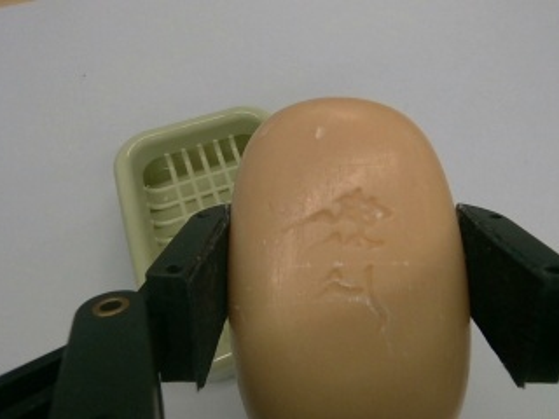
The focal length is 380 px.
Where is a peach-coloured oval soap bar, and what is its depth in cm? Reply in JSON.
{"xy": [348, 295], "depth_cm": 7.5}
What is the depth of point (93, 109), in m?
0.237
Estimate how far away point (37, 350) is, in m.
0.174
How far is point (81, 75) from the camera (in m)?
0.248
